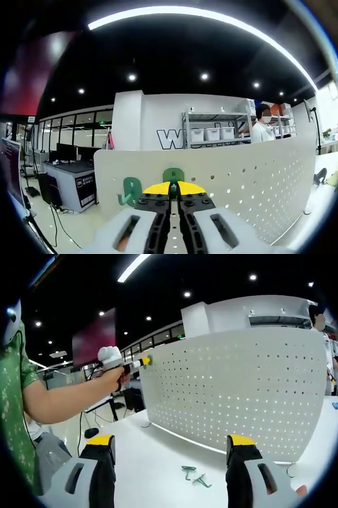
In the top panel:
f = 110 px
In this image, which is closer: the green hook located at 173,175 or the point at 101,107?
green hook located at 173,175

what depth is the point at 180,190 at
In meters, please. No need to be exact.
0.09

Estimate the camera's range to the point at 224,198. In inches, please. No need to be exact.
5

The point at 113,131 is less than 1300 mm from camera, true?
no

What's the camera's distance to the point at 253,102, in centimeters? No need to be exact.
234

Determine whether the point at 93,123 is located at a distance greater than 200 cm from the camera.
yes

